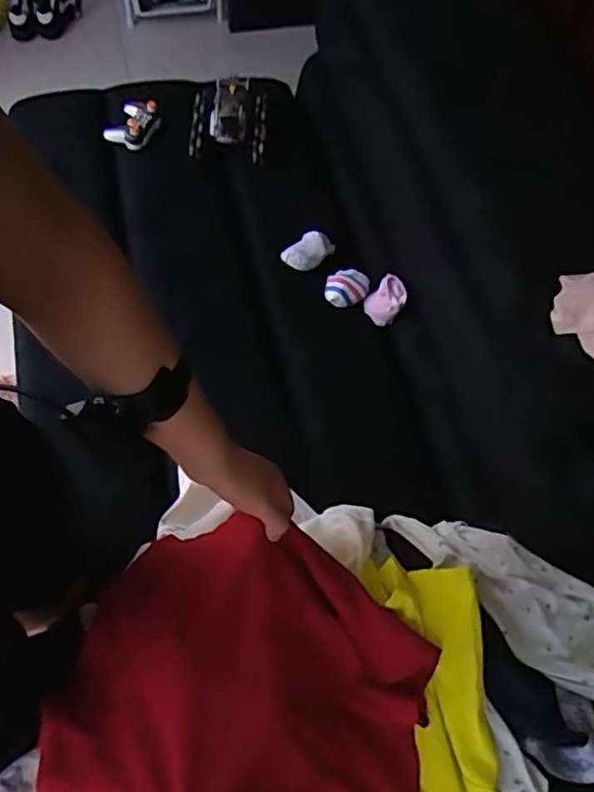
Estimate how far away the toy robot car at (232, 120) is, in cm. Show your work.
Endpoints: (254, 78), (255, 163)
Actual size ≈ 17.7 cm
Size in pixels = √((255 - 254)² + (163 - 78)²) = 85 px
Focal length ≈ 620 px
Distance = focal length × actual size / size in pixels = 620 × 17.7 / 85 = 129.1 cm
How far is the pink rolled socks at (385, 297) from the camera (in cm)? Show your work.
Endpoints: (402, 282), (370, 320)
Actual size ≈ 9.2 cm
Size in pixels = √((402 - 370)² + (320 - 282)²) = 50 px
Distance = focal length × actual size / size in pixels = 620 × 9.2 / 50 = 114.1 cm
